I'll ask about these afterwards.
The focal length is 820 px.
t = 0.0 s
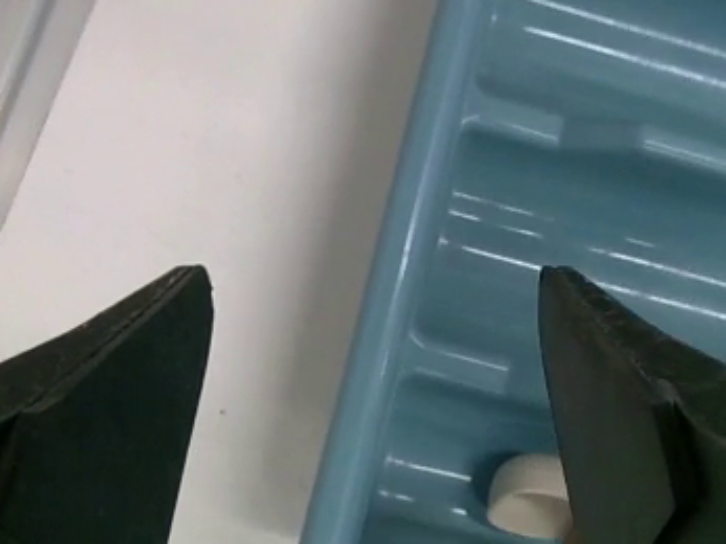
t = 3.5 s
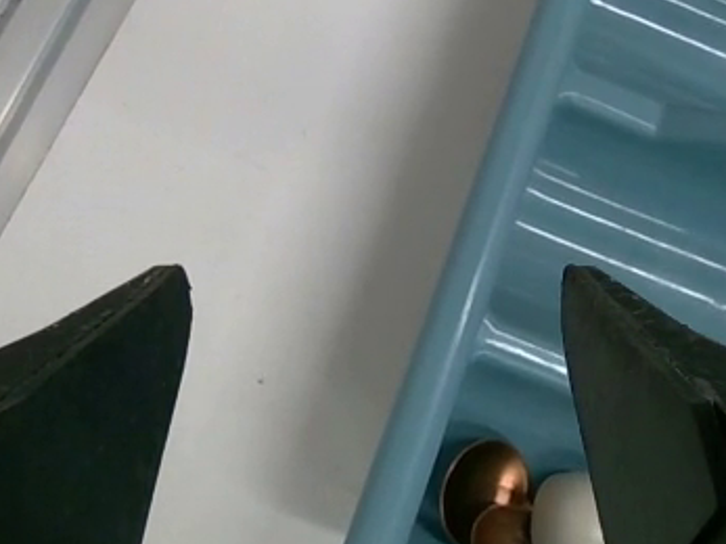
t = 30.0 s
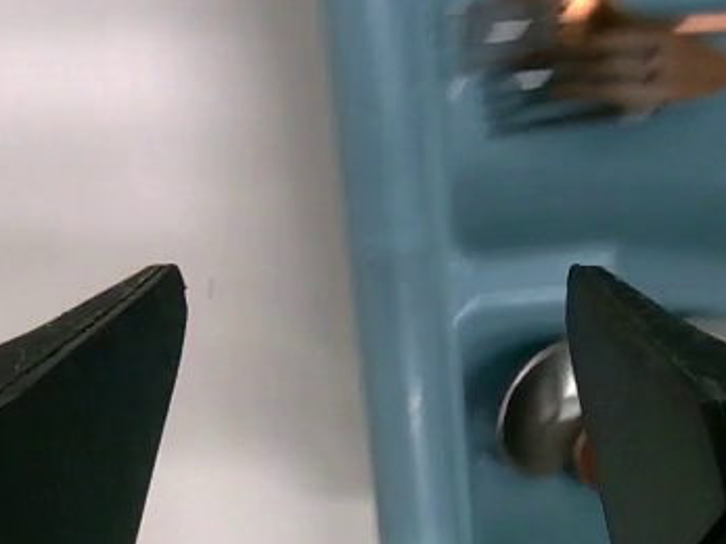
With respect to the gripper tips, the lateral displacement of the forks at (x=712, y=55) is 4.2 in right.
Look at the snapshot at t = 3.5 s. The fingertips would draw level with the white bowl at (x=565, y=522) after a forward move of 1.1 in.
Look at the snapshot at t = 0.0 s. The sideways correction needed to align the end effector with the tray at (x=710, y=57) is 7.1 in right.
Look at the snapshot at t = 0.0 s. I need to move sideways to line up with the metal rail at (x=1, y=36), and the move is 8.3 in left.
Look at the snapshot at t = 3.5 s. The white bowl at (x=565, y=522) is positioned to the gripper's right.
